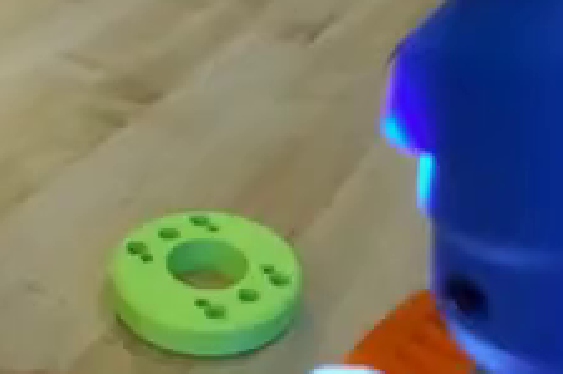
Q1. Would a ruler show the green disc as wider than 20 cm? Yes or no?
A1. No.

